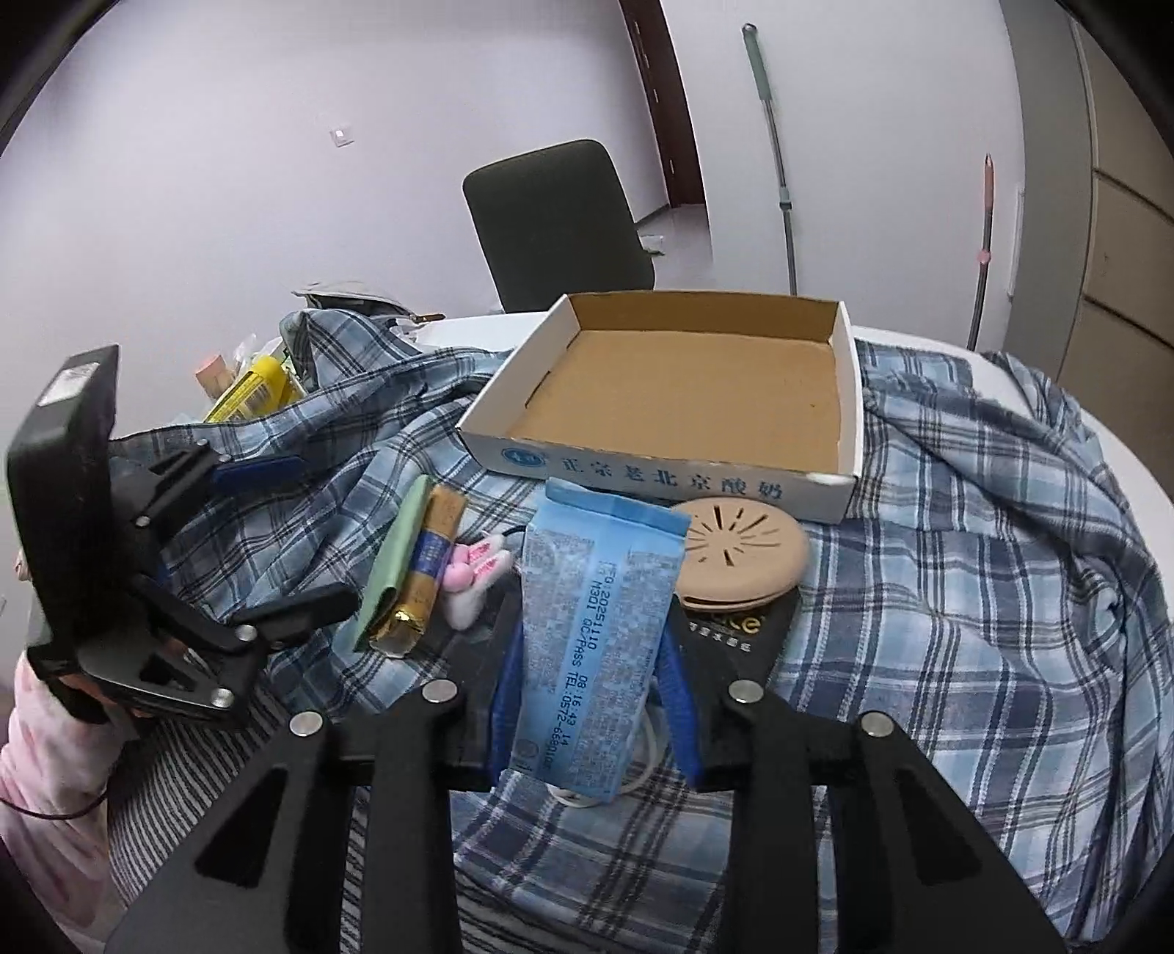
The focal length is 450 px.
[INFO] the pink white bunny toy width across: 0.9 in
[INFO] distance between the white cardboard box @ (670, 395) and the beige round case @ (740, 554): 6.3 in
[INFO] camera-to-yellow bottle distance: 12.7 in
